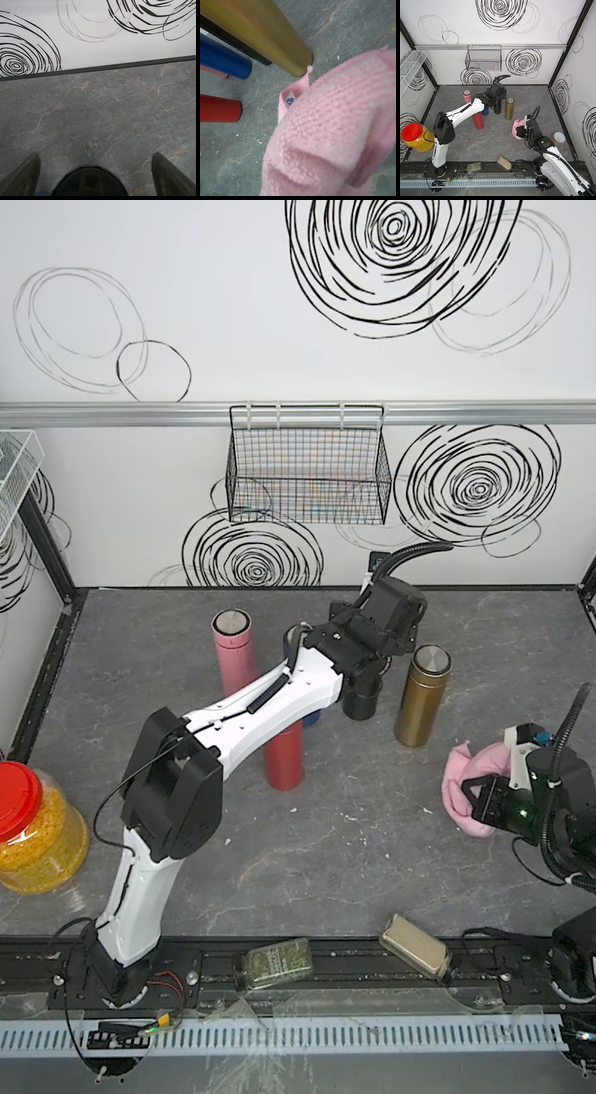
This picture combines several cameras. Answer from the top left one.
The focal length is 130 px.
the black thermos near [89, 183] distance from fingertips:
1.9 cm
